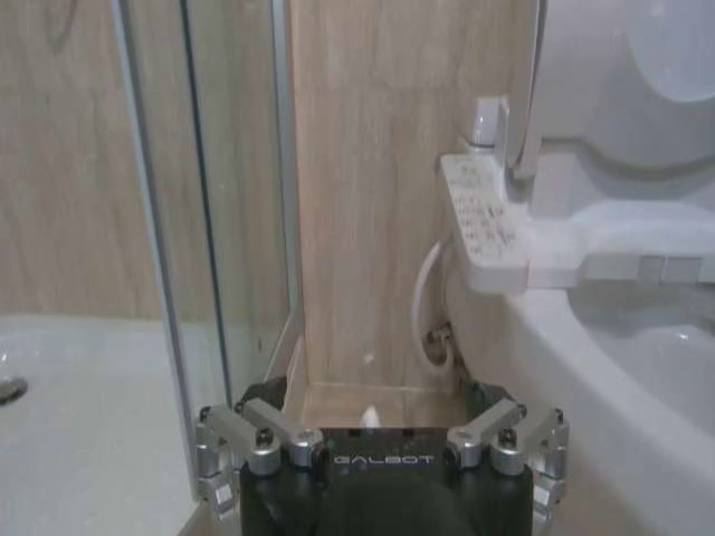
Which sits in front relative to the camera, the spot at pixel <575, 477> or the panel at pixel <483, 223>?
1. the panel at pixel <483, 223> 2. the spot at pixel <575, 477>
Answer: 2
Assess if the spot at pixel <349, 287> is at a larger distance from the camera than the spot at pixel <212, 290>.
1. Yes 2. No
Answer: 1
In terms of distance from the camera, does the spot at pixel <294, 292> exceed the spot at pixel <30, 471>?
1. No 2. Yes
Answer: 2
Please compute the straight-line distance between the spot at pixel <30, 471> and the spot at pixel <349, 287>.
1. 0.308 metres 2. 0.070 metres 3. 0.645 metres 4. 0.147 metres
Answer: 3
